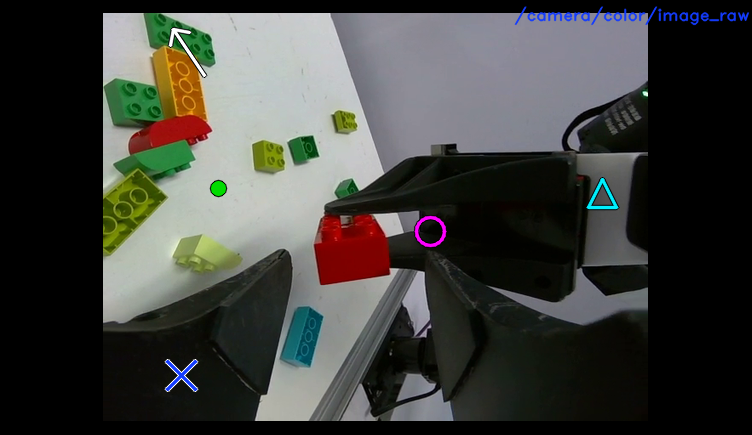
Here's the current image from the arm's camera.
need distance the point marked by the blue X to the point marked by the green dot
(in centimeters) 31.4
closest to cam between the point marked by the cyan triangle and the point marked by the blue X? point marked by the blue X
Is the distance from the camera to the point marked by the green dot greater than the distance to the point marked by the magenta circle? yes
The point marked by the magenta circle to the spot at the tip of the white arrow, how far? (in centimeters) 31.2
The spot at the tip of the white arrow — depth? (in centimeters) 31.8
